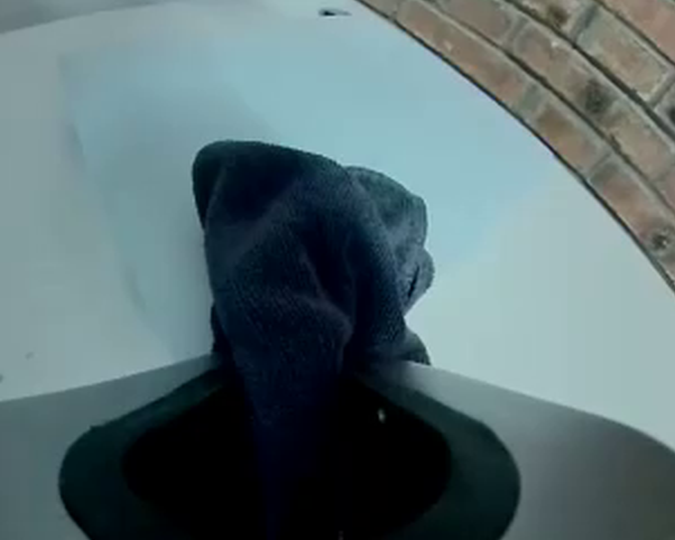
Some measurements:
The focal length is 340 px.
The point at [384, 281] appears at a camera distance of 109 mm.
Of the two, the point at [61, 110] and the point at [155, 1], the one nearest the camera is the point at [61, 110].
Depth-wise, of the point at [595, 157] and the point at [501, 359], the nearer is the point at [501, 359].
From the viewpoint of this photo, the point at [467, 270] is 256 mm away.
